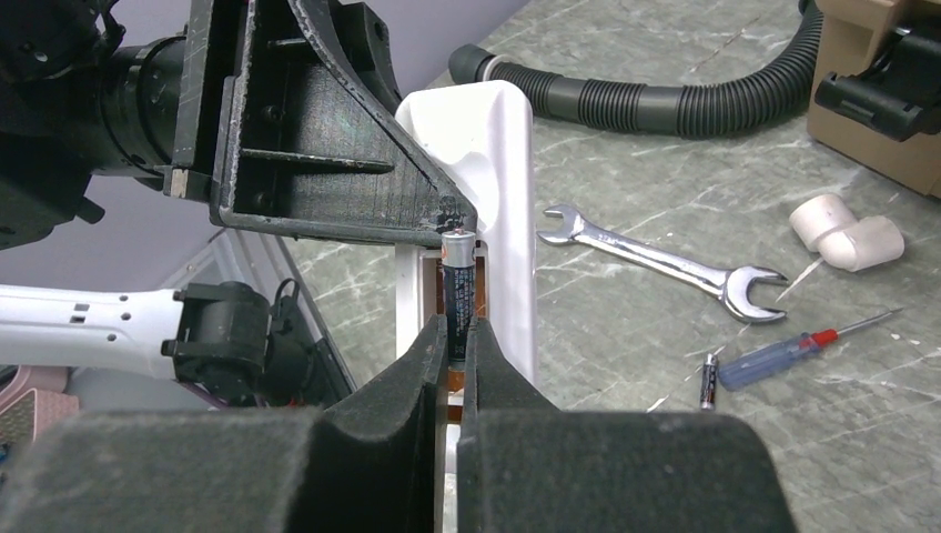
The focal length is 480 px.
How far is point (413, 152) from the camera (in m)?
0.15
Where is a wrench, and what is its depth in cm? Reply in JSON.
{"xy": [727, 283], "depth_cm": 38.5}
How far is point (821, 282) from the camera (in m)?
0.37
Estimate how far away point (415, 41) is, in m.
0.66
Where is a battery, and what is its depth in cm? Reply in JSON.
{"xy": [458, 241], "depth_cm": 13.9}
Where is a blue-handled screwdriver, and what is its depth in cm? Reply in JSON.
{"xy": [766, 361], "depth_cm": 34.7}
